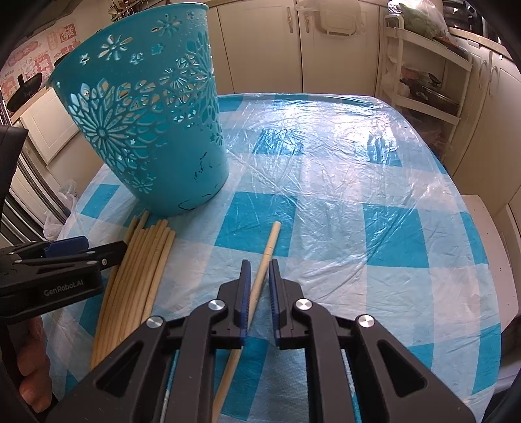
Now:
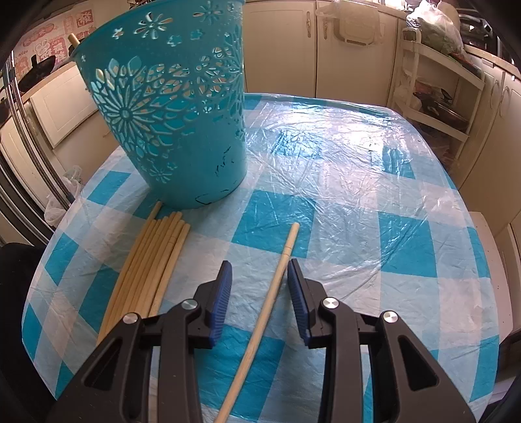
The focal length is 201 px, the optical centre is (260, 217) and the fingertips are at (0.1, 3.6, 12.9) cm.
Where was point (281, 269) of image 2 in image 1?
[263, 269]
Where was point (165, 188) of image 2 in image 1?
[149, 197]
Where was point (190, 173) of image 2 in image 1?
[169, 181]
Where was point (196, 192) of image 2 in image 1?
[178, 199]
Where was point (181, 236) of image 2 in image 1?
[167, 243]
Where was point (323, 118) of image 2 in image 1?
[306, 113]
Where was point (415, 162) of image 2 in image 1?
[401, 150]
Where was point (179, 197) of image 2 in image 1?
[163, 205]
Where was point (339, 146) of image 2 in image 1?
[322, 140]
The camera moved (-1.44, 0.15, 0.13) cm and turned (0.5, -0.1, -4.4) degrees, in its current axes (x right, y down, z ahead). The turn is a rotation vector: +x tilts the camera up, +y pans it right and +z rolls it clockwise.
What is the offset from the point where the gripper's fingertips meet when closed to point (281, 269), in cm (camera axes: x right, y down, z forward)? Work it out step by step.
Match in image 1: (263, 269)
Lens distortion: small
Without the rotation = (263, 269) rotated by (-0.5, 0.1, 4.4) degrees = (259, 271)
Disparity in x = 259 - 281 = -22 px
Pixels from centre = 259 - 260 = -1 px
Depth = (focal length * move right - pixels from centre * move ahead) / disparity = (201 * (-1.44) - (-1) * 0.13) / (-22) = (-289.44 - (-0.13)) / (-22) = -289.31 / (-22) = 13.2 cm
Right of the camera = (x - centre x) * depth / focal length = (281 - 260) * 13.2 / 201 = 1.4 cm
Down from the camera = (y - centre y) * depth / focal length = (269 - 217) * 13.2 / 201 = 3.4 cm
From the fingertips = (right, down, depth) - fingertips = (1.4, 3.4, 13.2) - (0.1, 3.6, 12.9) = (1.3, -0.2, 0.3) cm
Between the fingers? yes
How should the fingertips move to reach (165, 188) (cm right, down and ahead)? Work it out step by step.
Match in image 1: (149, 197)
Lens distortion: too large to triangulate
Estimated depth: about 14.6 cm
Right of the camera: about -7.6 cm
Down from the camera: about -2.3 cm
From the fingertips = (right, down, depth) - fingertips = (-7.6, -2.3, 14.6) - (0.1, 3.6, 12.9) = (-7.7, -5.9, 1.7) cm
Between the fingers? no
